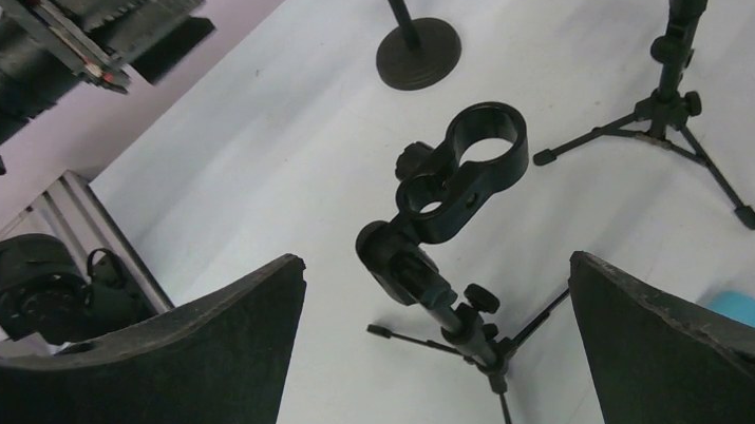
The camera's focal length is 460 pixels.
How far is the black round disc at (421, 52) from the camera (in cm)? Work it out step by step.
Real size ≈ 10.7 cm
Edge pixels: (379, 73), (457, 36)
Size in the image = √((457 − 379)² + (73 − 36)²) = 86 px
Depth = focal length × real size / size in the image = 460 × 10.7 / 86 = 57.2 cm
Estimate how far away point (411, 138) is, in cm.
52.1
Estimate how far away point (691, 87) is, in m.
0.45
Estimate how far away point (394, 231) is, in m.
0.15
